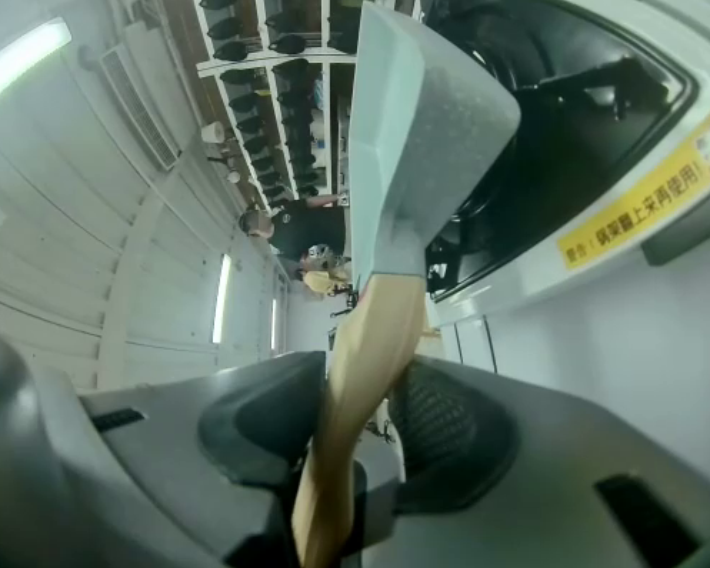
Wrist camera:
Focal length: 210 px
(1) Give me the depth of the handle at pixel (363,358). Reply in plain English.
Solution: The camera sees the handle at pixel (363,358) at a depth of 3.6 in.
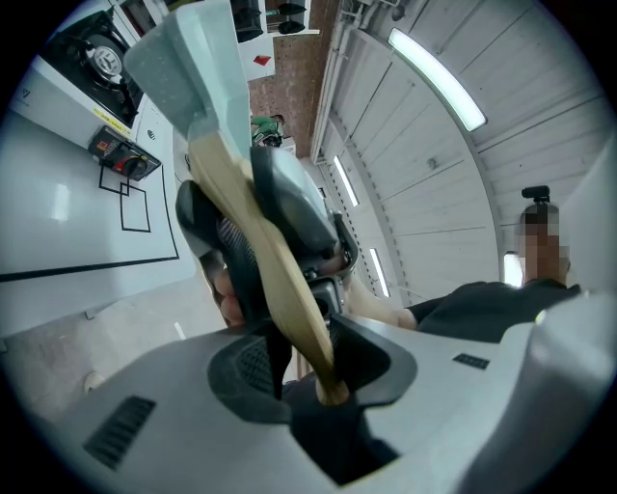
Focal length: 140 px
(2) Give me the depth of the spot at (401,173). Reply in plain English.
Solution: The camera sees the spot at (401,173) at a depth of 68.0 in.
